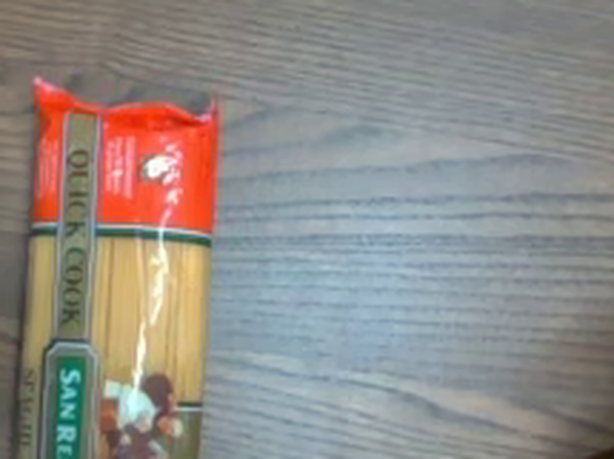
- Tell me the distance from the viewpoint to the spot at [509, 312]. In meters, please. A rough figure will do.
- approximately 0.46 m
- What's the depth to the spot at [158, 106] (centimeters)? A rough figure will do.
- approximately 42 cm
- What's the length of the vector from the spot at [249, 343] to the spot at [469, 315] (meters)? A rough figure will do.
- approximately 0.11 m
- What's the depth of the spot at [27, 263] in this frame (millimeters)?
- approximately 428 mm
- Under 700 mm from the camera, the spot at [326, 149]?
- yep
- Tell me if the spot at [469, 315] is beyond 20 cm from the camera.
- yep
